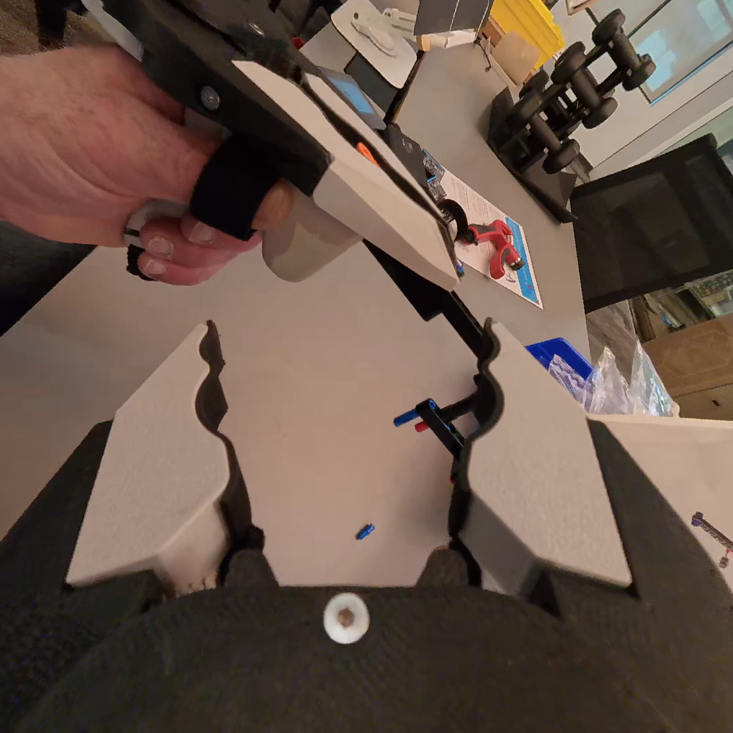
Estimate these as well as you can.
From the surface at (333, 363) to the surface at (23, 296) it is 25.8 cm.
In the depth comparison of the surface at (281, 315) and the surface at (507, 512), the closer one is the surface at (507, 512).
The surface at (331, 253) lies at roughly 14.6 cm from the camera.
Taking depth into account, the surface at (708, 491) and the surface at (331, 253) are 33.3 cm apart.
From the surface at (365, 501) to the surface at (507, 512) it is 27.9 cm.
